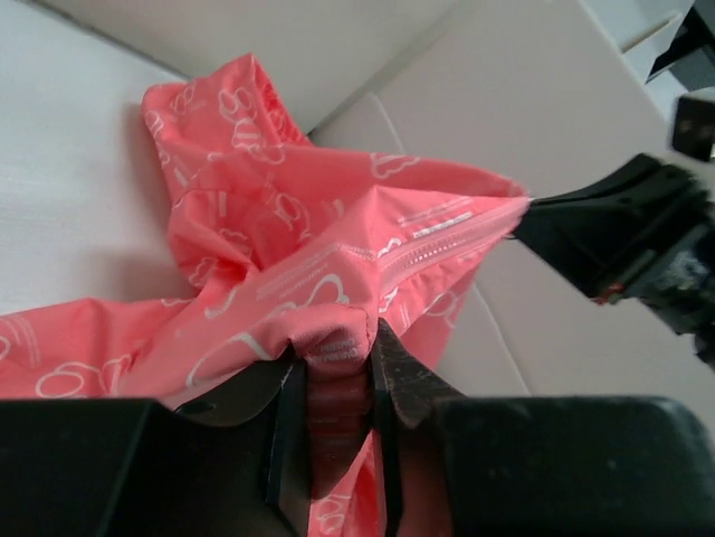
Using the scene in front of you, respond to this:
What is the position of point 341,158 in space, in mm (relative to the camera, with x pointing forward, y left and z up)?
(310, 14, 82)

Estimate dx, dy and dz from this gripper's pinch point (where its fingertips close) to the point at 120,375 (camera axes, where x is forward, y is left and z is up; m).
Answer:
(0.112, 0.140, -0.044)

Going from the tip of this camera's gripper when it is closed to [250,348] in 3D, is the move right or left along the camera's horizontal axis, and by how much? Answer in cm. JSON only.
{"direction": "left", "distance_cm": 2.2}

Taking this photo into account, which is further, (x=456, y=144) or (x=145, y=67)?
(x=456, y=144)

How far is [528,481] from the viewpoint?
1.17 inches

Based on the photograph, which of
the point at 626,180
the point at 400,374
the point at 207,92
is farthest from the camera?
the point at 207,92

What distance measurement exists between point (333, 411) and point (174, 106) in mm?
441

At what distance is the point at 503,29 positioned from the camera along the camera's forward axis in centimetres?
73.8

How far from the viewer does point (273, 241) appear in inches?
13.55

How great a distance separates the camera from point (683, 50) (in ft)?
9.37

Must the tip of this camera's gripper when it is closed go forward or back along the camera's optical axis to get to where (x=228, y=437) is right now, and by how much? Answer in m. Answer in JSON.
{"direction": "back", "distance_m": 0.108}

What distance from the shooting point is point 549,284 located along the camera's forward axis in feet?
2.38

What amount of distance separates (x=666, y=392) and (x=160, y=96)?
2.594 ft

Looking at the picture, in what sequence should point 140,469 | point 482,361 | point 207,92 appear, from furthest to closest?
point 482,361 > point 207,92 > point 140,469

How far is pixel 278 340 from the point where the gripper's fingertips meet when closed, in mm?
47

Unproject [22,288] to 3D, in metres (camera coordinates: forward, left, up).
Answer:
(0.283, 0.222, -0.009)

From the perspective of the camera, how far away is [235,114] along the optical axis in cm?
42.8

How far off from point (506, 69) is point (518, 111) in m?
0.07

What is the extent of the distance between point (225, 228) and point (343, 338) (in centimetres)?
28.2

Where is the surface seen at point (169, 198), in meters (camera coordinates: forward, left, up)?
(0.441, 0.194, 0.077)

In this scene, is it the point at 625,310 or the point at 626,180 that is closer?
the point at 626,180

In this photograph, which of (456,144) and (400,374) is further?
(456,144)

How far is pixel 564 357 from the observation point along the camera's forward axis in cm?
72.0

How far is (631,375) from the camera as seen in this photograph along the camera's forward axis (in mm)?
677

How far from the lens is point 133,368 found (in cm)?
26.3

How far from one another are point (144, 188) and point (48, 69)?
12.9cm

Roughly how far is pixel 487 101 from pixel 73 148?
635 millimetres
